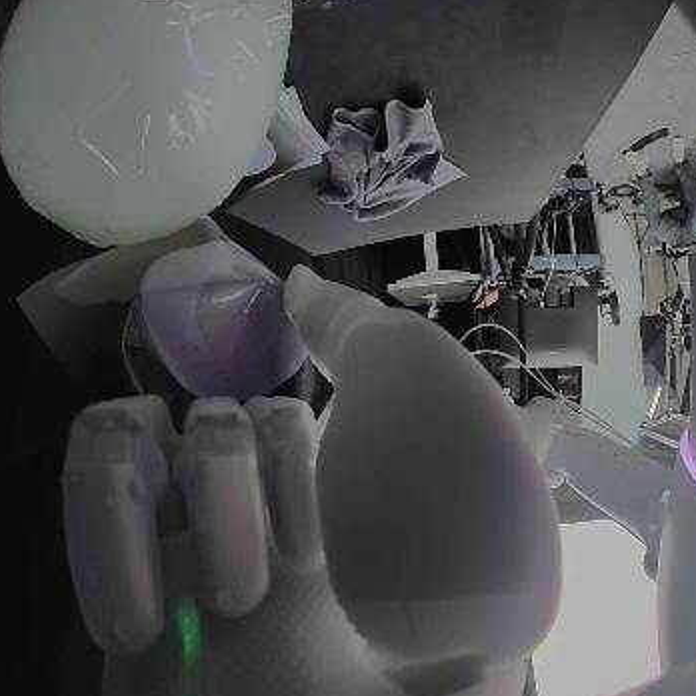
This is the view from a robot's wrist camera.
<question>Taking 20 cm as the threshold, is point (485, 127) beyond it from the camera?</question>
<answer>yes</answer>
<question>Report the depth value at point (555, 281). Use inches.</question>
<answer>46.3 in</answer>
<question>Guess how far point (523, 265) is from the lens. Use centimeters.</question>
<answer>68.0 cm</answer>
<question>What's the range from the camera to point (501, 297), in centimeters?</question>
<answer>129.3 cm</answer>
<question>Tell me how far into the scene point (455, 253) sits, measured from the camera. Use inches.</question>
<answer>89.2 in</answer>
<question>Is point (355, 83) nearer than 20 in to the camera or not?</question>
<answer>yes</answer>
